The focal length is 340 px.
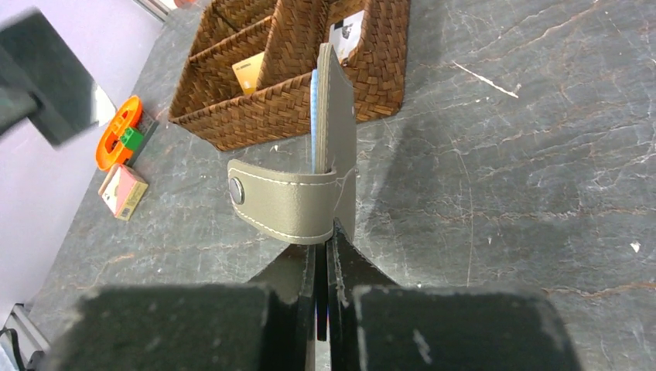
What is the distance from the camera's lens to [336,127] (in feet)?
0.388

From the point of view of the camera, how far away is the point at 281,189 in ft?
0.323

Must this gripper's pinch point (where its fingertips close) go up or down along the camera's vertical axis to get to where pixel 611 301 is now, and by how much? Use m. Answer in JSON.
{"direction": "down", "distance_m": 0.045}

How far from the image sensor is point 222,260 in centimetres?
36.3

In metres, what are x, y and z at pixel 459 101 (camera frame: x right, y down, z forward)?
(0.108, -0.069, 0.272)

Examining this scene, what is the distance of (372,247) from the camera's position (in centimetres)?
26.9

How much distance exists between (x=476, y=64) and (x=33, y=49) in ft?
1.098

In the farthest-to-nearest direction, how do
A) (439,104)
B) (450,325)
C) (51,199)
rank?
(51,199) → (439,104) → (450,325)

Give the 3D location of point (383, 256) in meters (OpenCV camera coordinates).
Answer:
(0.044, 0.055, 0.260)

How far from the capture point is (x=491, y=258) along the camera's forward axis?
0.217 meters

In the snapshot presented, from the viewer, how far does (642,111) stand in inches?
7.90

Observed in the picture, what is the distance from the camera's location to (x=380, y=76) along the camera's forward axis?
0.896 ft

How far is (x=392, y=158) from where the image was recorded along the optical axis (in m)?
0.288

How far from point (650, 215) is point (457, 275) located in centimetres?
10.8

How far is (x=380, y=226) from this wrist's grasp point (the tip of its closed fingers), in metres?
0.131

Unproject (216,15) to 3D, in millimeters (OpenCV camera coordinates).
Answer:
(-149, -233, 452)

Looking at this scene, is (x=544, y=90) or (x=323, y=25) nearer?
(x=544, y=90)

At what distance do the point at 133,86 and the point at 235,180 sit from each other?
0.844 m

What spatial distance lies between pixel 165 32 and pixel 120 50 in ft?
0.414

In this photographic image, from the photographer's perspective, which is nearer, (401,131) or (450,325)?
(450,325)

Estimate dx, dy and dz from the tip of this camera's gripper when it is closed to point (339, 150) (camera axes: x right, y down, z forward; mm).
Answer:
(6, -30, -28)

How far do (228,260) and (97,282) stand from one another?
29.4cm

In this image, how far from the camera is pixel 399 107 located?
30.0cm

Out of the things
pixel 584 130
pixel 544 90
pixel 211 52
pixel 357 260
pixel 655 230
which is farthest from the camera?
pixel 211 52

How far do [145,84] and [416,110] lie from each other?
24.78 inches

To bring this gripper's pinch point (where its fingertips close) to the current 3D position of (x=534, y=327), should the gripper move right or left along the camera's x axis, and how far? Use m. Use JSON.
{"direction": "right", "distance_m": 0.021}

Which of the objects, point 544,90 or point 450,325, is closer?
point 450,325
